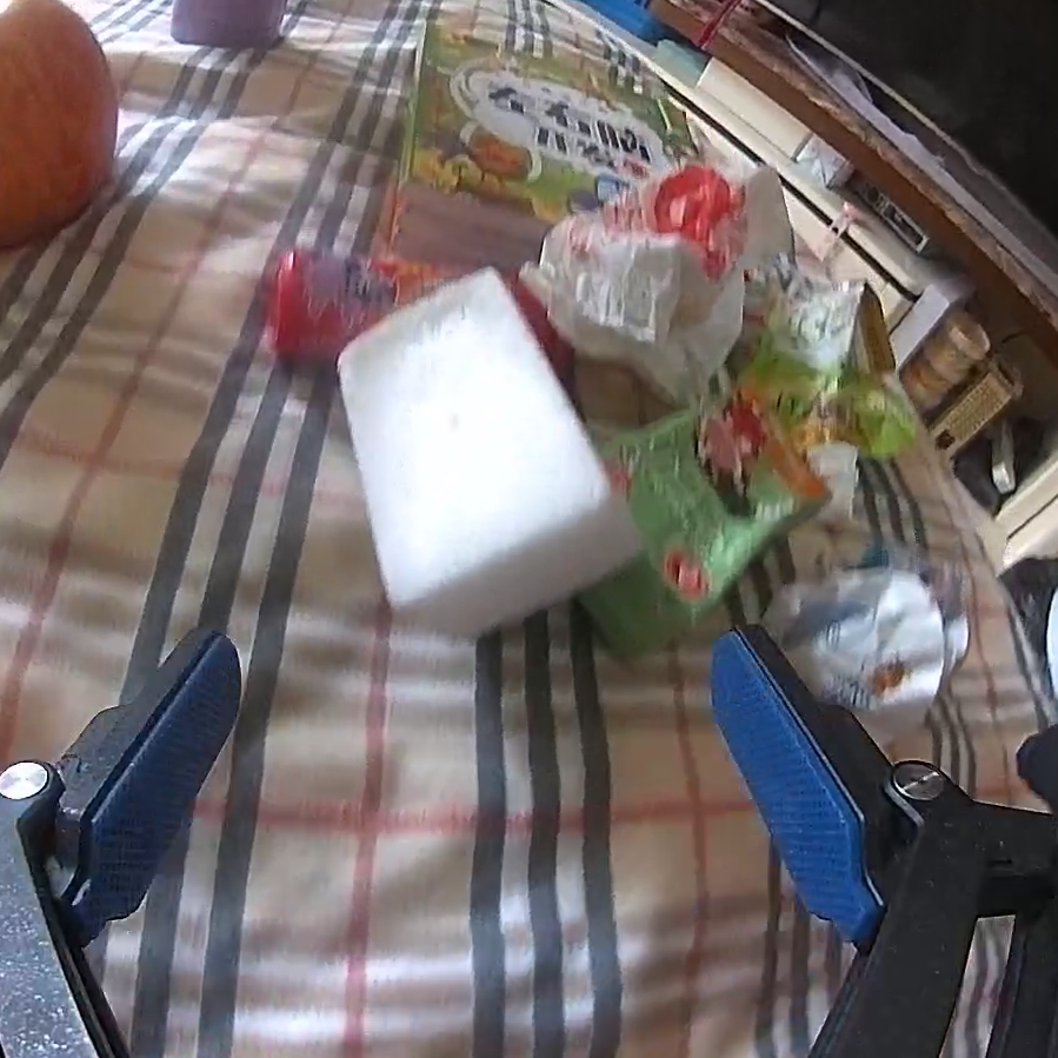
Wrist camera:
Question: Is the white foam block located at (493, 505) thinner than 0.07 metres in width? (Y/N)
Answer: Y

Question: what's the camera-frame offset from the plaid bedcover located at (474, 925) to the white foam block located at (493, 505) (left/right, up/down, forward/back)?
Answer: Right 0.004 metres, then up 0.087 metres, then forward 0.017 metres

